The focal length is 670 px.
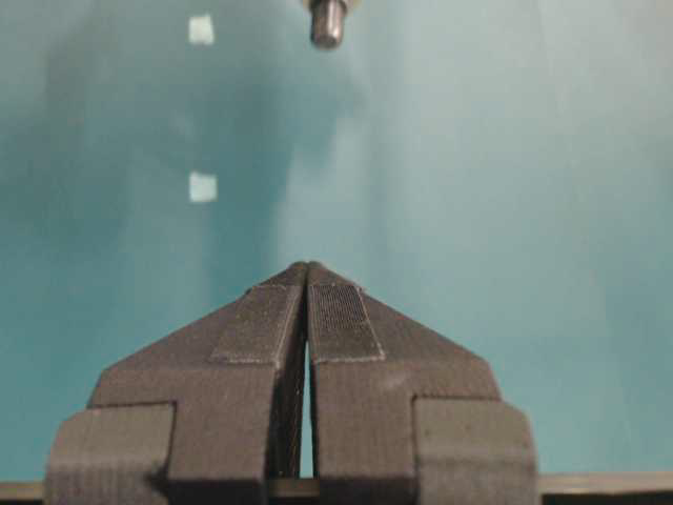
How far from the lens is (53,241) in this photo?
11.45 inches

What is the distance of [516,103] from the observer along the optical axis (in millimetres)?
347

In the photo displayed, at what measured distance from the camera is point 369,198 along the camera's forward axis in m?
0.32

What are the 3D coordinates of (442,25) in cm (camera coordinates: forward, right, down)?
(36.0, 6.4, -12.0)

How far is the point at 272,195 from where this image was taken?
0.31 metres

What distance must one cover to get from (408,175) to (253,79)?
0.09m

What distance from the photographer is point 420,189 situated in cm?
32.0

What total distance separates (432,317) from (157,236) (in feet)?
0.42

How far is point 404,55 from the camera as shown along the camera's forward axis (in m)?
0.35

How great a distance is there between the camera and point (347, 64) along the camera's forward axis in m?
0.34

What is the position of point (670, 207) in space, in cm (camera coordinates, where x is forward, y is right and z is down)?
(33.3, 17.3, -2.0)

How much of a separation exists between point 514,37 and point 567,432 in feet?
0.69

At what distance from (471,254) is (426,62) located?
10.8 cm

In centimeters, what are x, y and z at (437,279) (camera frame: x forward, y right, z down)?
(30.5, 5.2, 1.4)

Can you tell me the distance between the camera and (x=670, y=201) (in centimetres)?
33.4

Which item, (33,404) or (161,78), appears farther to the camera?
(161,78)

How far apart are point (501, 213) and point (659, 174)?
0.09m

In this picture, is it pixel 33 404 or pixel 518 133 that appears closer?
pixel 33 404

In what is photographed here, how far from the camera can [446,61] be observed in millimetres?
351

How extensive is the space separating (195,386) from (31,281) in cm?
23.3
